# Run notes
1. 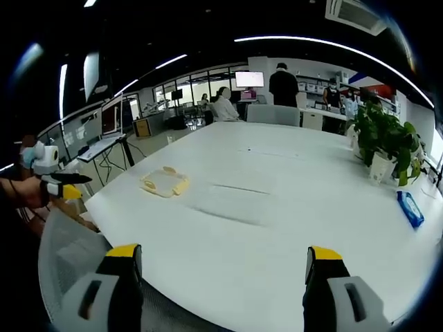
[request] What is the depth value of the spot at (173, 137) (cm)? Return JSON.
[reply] {"answer_cm": 377.2}
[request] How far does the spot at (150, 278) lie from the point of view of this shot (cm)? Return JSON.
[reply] {"answer_cm": 19.1}
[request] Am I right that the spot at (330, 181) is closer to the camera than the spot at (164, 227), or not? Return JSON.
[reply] {"answer": false}
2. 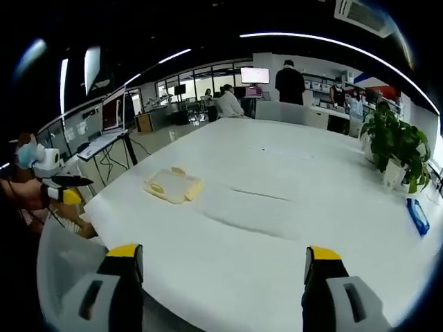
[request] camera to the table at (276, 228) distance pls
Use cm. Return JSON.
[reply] {"answer_cm": 26.5}
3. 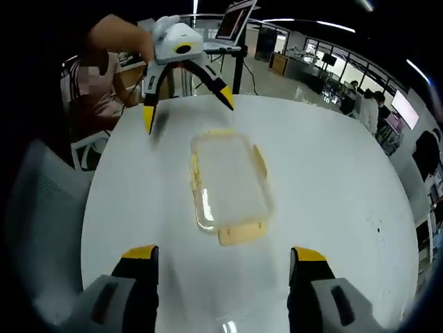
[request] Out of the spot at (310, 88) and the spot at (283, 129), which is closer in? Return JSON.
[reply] {"answer": "spot at (283, 129)"}
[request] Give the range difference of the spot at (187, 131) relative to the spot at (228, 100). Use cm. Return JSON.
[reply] {"answer_cm": 4.0}
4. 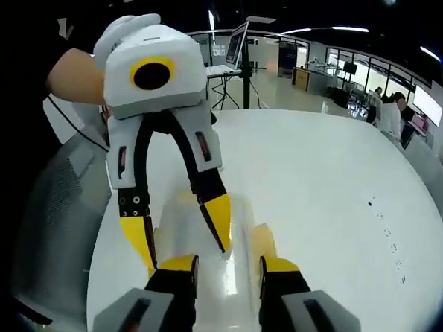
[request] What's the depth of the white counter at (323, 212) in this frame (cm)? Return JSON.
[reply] {"answer_cm": 23.6}
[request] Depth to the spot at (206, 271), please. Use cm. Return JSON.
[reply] {"answer_cm": 18.1}
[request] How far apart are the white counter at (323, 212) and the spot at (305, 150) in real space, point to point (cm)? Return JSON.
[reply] {"answer_cm": 19.9}
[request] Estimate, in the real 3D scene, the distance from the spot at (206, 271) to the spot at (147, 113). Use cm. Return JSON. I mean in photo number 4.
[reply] {"answer_cm": 20.6}
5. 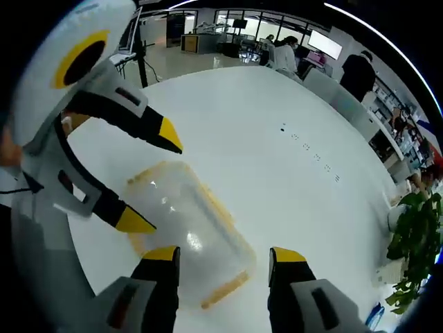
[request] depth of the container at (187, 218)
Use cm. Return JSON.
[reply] {"answer_cm": 22.7}
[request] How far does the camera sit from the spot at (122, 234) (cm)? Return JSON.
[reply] {"answer_cm": 19.3}
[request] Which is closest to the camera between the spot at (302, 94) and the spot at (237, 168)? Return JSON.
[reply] {"answer": "spot at (237, 168)"}
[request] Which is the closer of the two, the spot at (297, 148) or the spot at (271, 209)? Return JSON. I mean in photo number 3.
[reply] {"answer": "spot at (271, 209)"}
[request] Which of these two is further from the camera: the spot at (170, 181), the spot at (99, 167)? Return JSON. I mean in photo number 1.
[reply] {"answer": "spot at (99, 167)"}
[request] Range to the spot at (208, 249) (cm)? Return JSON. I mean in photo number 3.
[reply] {"answer_cm": 16.3}
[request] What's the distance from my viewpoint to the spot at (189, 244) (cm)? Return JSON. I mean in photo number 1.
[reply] {"answer_cm": 25.9}
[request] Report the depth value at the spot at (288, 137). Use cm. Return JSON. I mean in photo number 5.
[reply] {"answer_cm": 36.7}
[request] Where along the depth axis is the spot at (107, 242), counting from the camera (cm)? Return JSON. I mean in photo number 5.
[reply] {"answer_cm": 18.0}
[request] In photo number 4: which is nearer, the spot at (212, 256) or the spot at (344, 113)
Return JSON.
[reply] {"answer": "spot at (212, 256)"}
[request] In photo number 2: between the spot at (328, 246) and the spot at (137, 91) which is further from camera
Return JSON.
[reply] {"answer": "spot at (137, 91)"}
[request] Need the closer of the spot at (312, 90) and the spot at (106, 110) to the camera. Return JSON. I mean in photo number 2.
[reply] {"answer": "spot at (106, 110)"}
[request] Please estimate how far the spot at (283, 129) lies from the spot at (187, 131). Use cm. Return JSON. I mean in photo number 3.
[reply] {"answer_cm": 22.8}
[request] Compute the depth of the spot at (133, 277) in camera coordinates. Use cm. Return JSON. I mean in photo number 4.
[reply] {"answer_cm": 16.6}
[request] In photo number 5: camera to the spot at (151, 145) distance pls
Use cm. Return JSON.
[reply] {"answer_cm": 29.7}
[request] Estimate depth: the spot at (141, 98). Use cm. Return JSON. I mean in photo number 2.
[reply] {"answer_cm": 479.6}
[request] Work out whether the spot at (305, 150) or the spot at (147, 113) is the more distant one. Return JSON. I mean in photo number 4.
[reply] {"answer": "spot at (305, 150)"}
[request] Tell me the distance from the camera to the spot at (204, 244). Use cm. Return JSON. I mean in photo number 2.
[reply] {"answer_cm": 25.4}
